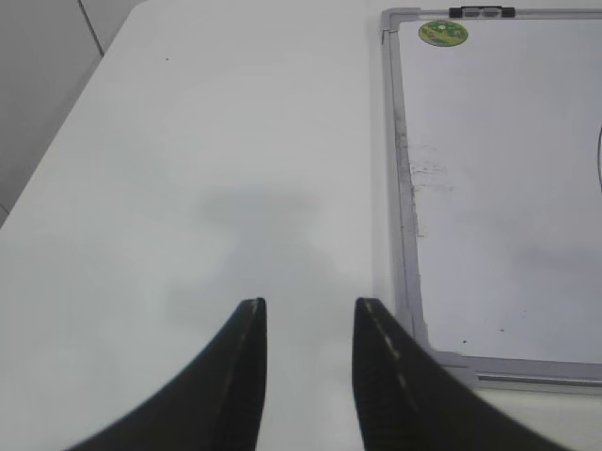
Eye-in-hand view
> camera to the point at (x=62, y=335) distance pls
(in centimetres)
33.9 cm
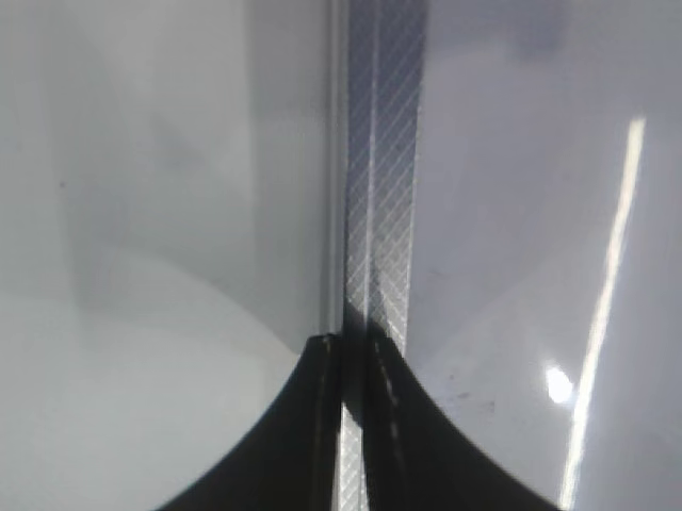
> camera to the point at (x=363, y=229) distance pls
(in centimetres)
11.9 cm
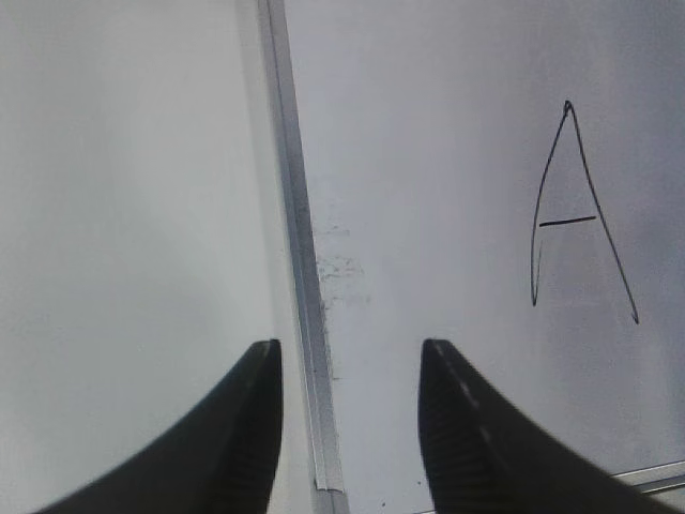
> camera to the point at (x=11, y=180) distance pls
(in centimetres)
33.9 cm
